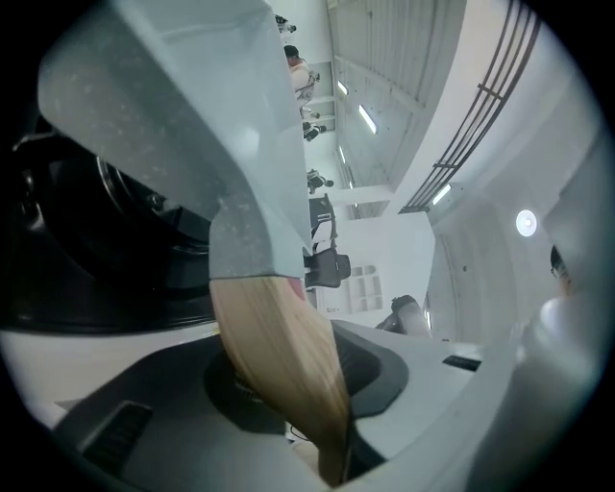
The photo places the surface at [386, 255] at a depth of 3.02 meters.
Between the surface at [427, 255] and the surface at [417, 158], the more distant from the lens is the surface at [427, 255].
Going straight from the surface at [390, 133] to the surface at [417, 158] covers 1.27 meters.
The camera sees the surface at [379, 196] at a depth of 2.75 meters.
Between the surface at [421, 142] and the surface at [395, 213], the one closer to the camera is the surface at [421, 142].
